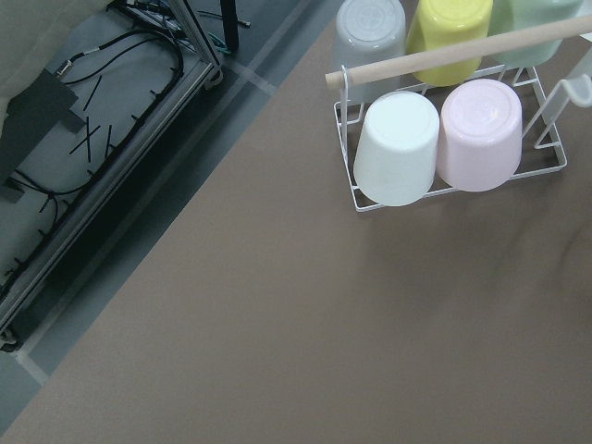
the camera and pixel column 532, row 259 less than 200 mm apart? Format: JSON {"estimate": false}
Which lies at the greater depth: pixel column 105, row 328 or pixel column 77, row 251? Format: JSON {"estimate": "pixel column 77, row 251"}
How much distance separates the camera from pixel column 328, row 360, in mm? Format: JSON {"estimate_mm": 455}
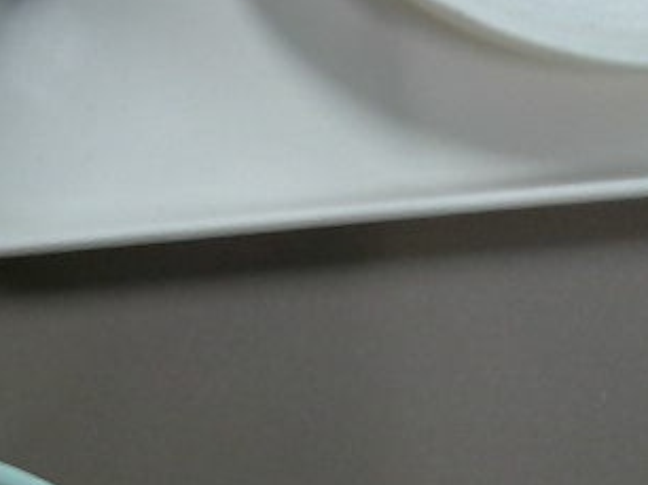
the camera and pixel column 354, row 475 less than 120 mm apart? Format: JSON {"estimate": false}
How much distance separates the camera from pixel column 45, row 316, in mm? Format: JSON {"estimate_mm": 227}
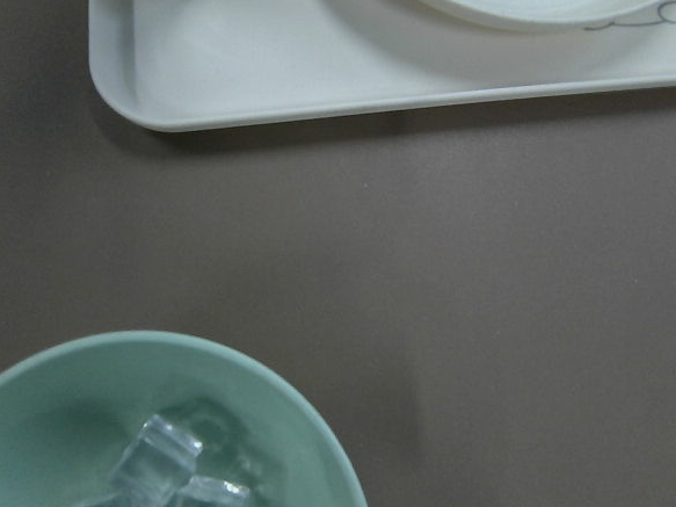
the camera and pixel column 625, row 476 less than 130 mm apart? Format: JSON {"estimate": false}
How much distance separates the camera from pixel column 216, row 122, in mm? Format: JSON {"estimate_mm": 220}
